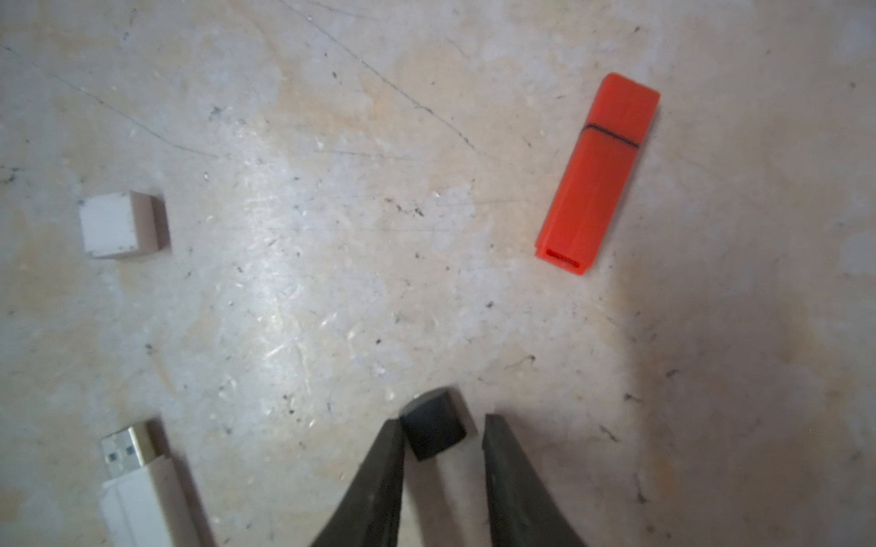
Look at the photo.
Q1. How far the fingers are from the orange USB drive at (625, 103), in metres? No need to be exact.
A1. 0.11m

